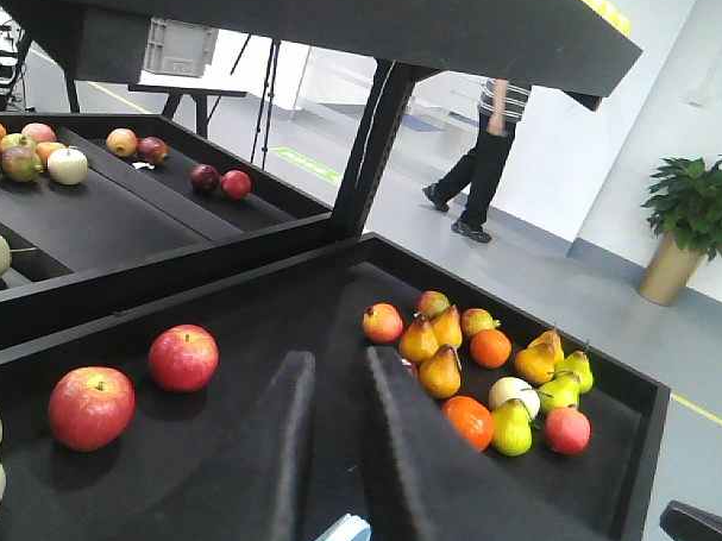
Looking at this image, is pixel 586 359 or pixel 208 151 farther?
pixel 208 151

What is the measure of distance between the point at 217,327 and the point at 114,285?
0.181 m

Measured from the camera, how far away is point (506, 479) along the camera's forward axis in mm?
76

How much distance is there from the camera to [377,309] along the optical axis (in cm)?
108.4

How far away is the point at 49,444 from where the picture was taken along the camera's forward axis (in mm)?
687

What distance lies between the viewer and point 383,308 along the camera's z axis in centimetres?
108.9

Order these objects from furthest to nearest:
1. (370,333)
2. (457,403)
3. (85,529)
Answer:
(370,333), (457,403), (85,529)

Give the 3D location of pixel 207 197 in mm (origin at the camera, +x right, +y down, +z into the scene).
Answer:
(-386, -182, 1459)

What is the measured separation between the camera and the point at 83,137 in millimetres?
1511

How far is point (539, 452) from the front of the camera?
974 millimetres

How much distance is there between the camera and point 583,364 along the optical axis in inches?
46.37

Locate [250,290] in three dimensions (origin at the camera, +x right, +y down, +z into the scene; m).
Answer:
(-0.197, 0.036, 1.044)

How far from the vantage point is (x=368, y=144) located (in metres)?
1.305

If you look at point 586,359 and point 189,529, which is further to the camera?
point 586,359

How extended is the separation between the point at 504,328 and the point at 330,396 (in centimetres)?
51.3

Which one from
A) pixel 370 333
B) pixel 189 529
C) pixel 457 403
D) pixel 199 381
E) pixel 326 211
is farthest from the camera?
pixel 326 211

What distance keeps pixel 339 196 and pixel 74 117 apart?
0.743 metres

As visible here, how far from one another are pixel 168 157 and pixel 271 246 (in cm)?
57.0

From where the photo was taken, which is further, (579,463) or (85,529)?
(579,463)

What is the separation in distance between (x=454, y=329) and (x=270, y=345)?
0.360m

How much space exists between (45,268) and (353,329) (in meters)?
0.542

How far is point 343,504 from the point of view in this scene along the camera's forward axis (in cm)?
75.5

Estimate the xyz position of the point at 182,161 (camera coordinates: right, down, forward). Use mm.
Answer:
(-502, -308, 1629)
